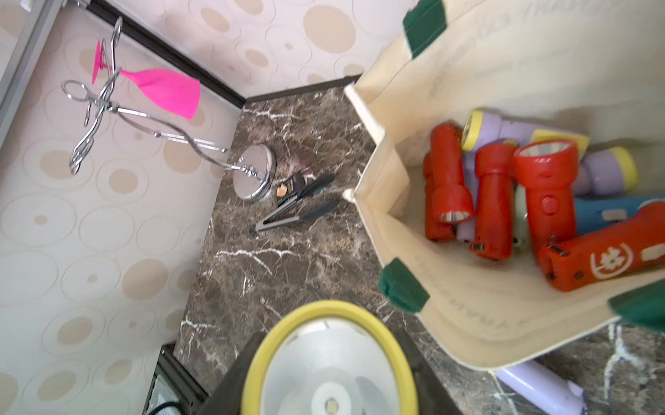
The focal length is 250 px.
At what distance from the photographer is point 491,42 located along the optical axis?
25.1 centimetres

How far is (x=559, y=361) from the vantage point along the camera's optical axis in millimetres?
286

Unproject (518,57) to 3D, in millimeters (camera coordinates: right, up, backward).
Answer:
(191, 144, -258)

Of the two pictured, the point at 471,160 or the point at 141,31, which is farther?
the point at 141,31

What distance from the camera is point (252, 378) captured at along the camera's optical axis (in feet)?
0.230

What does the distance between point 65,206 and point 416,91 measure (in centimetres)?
72.7

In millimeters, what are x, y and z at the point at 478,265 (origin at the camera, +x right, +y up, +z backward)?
(167, -62, -294)

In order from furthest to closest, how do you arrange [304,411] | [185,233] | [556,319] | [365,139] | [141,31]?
[185,233] → [141,31] → [365,139] → [556,319] → [304,411]

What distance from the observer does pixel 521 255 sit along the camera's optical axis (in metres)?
0.286

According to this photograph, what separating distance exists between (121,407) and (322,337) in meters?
0.931

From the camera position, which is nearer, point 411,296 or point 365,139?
point 411,296

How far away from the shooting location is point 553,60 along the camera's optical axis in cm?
25.1

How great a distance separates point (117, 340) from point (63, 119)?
0.506 metres

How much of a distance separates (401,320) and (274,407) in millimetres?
356

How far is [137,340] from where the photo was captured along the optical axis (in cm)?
68.1

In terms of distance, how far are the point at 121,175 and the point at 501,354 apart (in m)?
0.783

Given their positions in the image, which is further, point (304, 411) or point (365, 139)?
point (365, 139)

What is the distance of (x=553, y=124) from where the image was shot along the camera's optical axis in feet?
0.987

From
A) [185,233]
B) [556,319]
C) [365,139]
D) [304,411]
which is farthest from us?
[185,233]

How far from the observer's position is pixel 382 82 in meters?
0.245

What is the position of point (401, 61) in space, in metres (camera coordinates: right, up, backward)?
(0.067, 0.132, -0.242)

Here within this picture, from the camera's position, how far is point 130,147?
61.7cm

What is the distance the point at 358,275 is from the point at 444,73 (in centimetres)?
30.9
